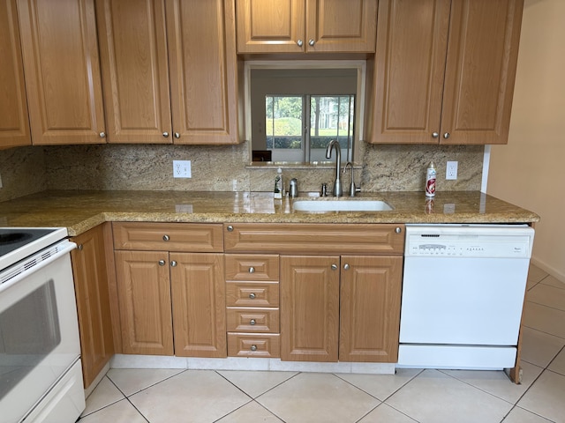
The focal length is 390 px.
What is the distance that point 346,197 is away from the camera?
246 cm

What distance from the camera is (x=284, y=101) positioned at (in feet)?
19.0

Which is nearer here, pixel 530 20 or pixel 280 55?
pixel 280 55

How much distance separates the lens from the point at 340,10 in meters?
2.10

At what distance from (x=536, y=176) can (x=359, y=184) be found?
2.17 m

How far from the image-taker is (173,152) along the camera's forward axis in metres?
2.62

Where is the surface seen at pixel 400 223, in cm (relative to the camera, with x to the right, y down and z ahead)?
(59, 6, 198)

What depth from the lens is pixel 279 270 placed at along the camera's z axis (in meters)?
2.06

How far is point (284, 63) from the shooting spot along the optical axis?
2473mm

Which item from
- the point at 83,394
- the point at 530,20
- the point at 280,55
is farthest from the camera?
the point at 530,20

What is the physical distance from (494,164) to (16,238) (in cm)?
453

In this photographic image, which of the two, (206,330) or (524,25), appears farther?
(524,25)

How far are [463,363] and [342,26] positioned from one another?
194 cm

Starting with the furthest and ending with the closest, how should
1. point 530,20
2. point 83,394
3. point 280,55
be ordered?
point 530,20 > point 280,55 > point 83,394

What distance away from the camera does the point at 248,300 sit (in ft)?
6.93

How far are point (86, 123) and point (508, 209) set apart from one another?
2341 millimetres

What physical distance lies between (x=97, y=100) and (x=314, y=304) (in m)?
1.65

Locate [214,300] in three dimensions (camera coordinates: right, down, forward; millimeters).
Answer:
(-366, 475, 2111)

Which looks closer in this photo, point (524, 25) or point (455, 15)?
point (455, 15)

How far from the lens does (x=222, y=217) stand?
2.00 meters

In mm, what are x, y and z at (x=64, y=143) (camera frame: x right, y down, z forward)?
(-1211, -381, 2195)

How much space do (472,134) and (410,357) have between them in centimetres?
128

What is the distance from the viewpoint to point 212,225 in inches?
79.4
